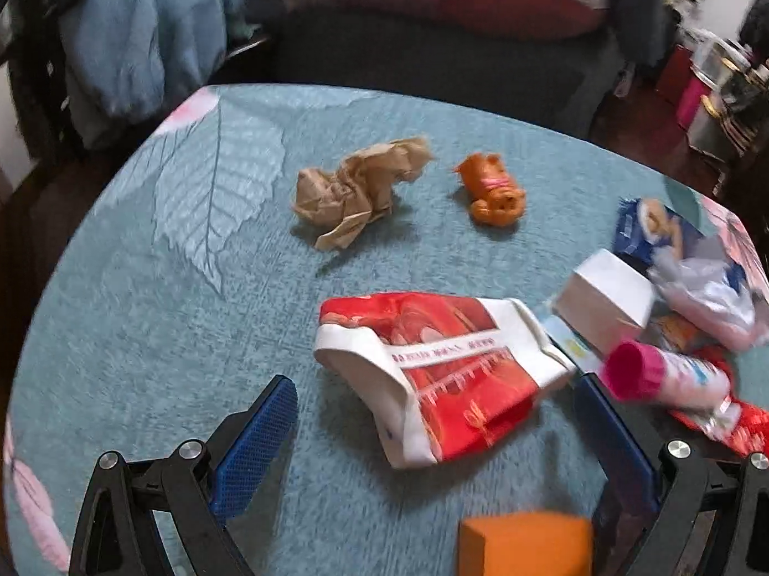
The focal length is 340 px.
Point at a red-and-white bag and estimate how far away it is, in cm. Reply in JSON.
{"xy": [439, 370], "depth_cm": 9.9}
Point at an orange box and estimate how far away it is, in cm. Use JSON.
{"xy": [525, 564], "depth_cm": 6.7}
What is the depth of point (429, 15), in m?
0.373
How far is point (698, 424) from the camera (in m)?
0.109
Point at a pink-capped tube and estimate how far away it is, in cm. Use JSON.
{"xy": [666, 376], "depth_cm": 10.0}
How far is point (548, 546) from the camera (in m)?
0.070
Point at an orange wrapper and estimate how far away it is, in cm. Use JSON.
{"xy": [494, 191], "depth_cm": 16.6}
